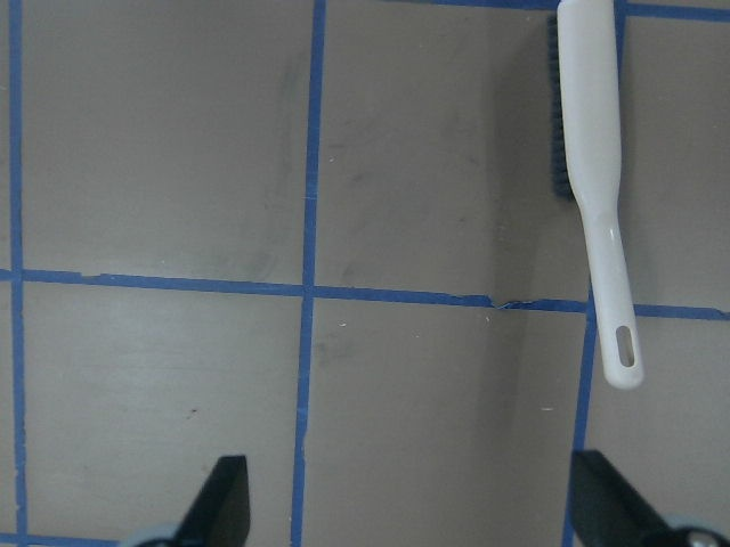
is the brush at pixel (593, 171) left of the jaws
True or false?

false

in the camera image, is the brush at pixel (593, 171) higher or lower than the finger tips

In the camera image, the brush at pixel (593, 171) appears higher than the finger tips.

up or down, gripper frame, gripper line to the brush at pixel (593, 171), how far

A correction of 11.1 cm up.

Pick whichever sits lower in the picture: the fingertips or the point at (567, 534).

In the picture, the point at (567, 534) appears lower than the fingertips.

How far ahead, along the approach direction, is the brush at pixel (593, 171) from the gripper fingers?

About 22.5 cm.

